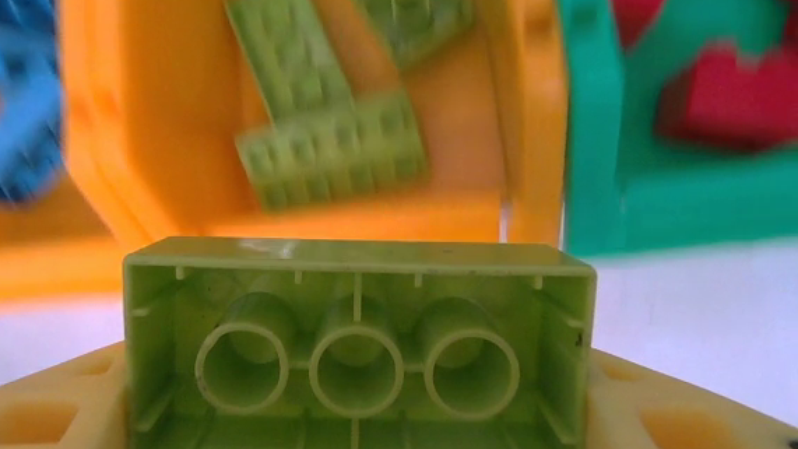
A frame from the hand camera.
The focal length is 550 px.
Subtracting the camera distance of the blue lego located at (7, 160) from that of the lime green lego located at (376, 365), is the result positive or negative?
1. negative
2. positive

1

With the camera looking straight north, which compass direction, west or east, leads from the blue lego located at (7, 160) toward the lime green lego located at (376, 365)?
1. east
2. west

1

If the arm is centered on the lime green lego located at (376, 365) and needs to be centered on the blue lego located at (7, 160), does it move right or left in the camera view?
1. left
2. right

1

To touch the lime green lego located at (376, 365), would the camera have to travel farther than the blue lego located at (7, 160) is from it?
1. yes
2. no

2

